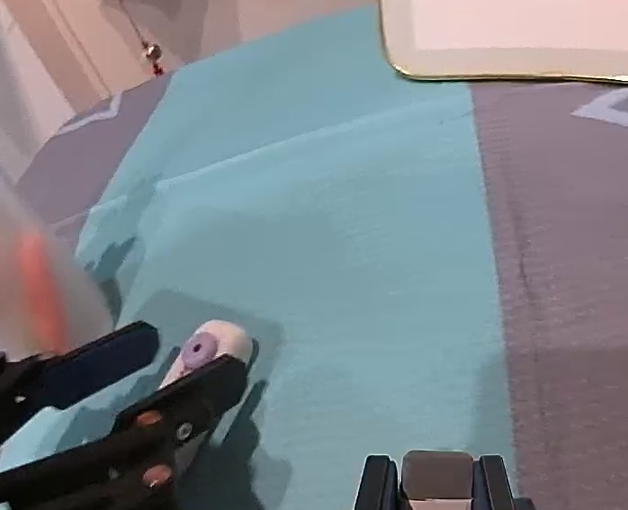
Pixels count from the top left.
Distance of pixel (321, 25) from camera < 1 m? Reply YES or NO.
YES
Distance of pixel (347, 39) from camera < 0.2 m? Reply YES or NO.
NO
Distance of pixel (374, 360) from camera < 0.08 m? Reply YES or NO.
NO
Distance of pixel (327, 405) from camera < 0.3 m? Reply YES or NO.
YES
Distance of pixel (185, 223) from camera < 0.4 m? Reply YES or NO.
YES
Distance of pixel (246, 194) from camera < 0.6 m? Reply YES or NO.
YES
